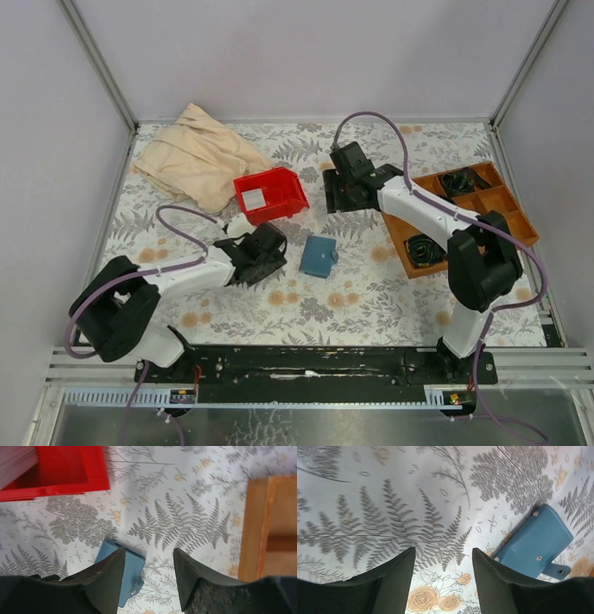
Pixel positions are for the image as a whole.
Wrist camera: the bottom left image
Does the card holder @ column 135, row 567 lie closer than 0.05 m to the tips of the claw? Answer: no
